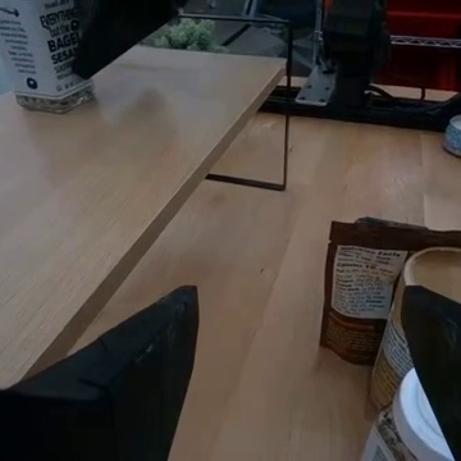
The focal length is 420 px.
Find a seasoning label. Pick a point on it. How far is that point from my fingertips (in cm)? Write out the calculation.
Where the fingertips would meet: pixel (302, 306), depth ≈ 11.0 cm
Seasoning label: pixel (35, 26), depth ≈ 25.8 cm
Forward = object depth - fingertip depth = 25.8 - 11.0 = 14.8 cm
Right of the fingertips ≈ -15.4 cm
Down from the fingertips ≈ -15.0 cm
Distance = sqrt(forward^2 + right^2 + down^2) = sqrt(14.8^2 + (-15.4)^2 + (-15.0)^2) = 26.1 cm
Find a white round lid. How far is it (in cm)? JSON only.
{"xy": [412, 415], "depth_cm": 16.3}
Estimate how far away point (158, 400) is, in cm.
7.7
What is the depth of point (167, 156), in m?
0.245
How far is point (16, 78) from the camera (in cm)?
28.4
